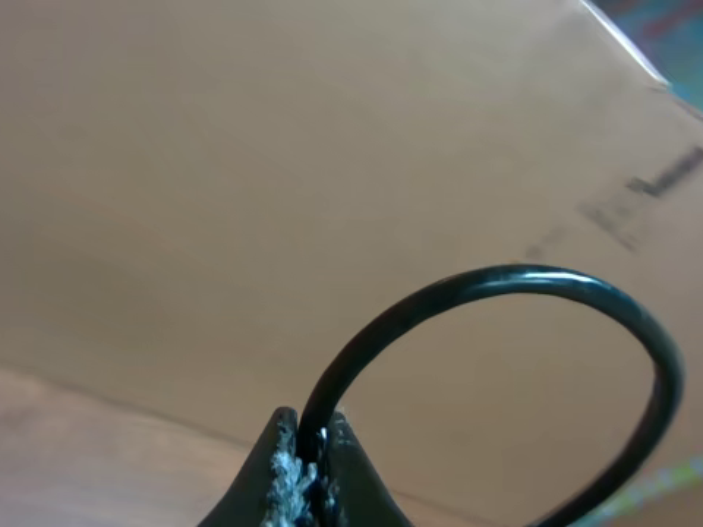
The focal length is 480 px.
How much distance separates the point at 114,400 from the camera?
2.255 ft

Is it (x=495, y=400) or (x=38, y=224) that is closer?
(x=38, y=224)

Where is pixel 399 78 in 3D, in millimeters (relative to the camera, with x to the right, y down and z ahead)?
(44, -176, 456)

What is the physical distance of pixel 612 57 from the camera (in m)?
0.47

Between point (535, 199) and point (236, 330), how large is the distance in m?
0.41

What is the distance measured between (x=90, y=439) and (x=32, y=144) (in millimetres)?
417

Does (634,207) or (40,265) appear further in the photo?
(634,207)

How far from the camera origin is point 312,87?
0.45 meters

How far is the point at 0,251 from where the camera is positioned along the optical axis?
1.671 feet

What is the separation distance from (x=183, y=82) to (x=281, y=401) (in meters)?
0.49

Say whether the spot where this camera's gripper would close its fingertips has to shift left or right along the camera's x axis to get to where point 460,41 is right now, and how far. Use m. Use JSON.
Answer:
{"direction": "right", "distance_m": 0.107}

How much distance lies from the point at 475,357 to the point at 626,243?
254 mm

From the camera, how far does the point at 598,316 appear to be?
70.2cm

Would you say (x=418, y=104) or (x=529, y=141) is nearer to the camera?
(x=418, y=104)

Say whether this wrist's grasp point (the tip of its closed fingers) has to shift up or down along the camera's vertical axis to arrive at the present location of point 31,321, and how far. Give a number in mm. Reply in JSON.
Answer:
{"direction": "down", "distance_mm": 40}

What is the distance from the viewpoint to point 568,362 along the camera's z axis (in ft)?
2.49

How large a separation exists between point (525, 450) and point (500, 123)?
0.67 m

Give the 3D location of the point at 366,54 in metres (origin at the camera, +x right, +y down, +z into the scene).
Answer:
(0.013, -0.192, 0.439)

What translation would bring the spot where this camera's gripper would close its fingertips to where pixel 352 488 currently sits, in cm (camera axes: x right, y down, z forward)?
(0.8, -0.4, -3.2)

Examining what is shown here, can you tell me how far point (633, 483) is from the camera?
104.6 cm

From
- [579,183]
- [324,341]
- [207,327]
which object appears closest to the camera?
[579,183]

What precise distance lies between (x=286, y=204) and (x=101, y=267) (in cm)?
23.4

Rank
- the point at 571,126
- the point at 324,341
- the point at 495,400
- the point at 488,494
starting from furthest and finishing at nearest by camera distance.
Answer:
the point at 488,494 > the point at 495,400 > the point at 324,341 > the point at 571,126

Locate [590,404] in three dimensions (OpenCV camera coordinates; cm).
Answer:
(40.9, 24.3, 84.3)

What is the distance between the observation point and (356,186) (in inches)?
20.55

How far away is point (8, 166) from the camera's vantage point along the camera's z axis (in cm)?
45.4

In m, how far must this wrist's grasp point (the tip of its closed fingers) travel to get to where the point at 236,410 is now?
0.69
